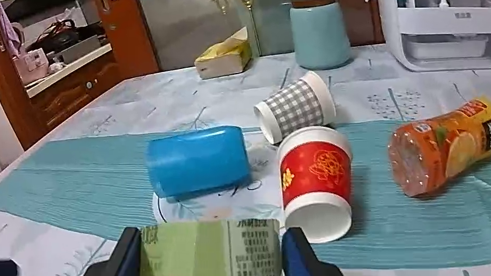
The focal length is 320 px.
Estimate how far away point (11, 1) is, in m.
1.294
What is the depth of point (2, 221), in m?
0.408
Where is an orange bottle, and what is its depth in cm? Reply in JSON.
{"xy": [428, 152], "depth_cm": 21.7}
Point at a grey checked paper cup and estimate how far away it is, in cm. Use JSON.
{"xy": [303, 104], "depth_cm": 36.2}
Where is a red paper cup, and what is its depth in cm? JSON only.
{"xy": [314, 164], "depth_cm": 24.0}
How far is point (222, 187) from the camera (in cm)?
34.7
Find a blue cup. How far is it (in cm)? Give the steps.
Pixel: (209, 159)
Endpoints: (147, 171), (246, 152)
Size in pixels = √((246 − 147)² + (171 − 152)²) = 101 px
Physical size ≈ 10.2 cm
Distance = focal length × physical size / size in pixels = 320 × 10.2 / 101 = 32.3 cm
